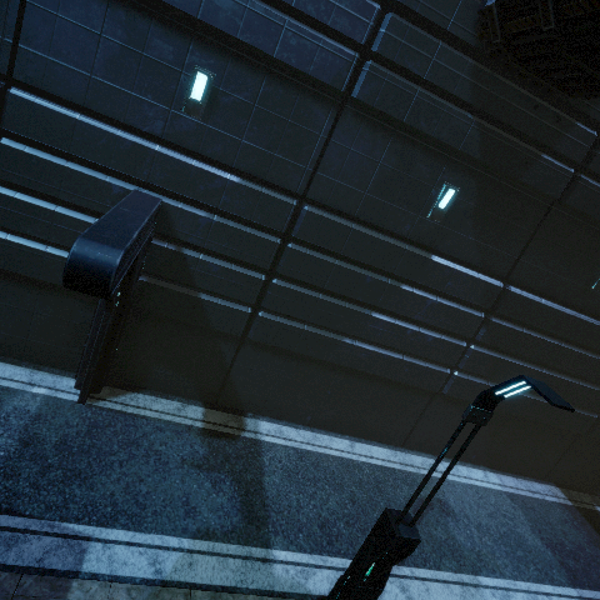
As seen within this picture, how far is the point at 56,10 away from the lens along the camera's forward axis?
6.69 metres

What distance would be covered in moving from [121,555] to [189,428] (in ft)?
10.6

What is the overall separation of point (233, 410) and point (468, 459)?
802 cm

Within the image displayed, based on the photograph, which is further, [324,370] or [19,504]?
[324,370]

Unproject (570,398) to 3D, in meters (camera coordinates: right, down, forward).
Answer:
(8.44, 3.01, 12.83)

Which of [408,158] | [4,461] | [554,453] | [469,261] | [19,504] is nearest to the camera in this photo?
[19,504]

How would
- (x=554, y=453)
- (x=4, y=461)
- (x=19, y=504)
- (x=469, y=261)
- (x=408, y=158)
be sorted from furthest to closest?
(x=554, y=453), (x=469, y=261), (x=408, y=158), (x=4, y=461), (x=19, y=504)

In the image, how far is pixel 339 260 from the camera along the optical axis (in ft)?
31.4

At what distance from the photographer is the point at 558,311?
11.3 metres

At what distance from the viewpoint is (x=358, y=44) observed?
754 centimetres

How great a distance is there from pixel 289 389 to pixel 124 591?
5639 mm

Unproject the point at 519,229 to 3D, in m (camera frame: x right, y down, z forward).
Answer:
(5.60, -1.83, 10.16)

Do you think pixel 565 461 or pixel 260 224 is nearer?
pixel 260 224

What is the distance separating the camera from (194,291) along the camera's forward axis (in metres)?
9.29

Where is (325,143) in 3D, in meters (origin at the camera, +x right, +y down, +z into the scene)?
(0.57, -3.50, 8.64)

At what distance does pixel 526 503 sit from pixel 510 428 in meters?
2.25

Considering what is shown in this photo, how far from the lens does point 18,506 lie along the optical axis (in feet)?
22.5

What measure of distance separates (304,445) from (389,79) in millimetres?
9169

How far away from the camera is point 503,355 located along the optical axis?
1170cm

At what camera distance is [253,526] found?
8.37 meters

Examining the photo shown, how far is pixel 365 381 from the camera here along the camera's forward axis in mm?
11470

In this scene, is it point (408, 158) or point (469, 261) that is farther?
point (469, 261)

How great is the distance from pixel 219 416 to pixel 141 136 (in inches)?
277
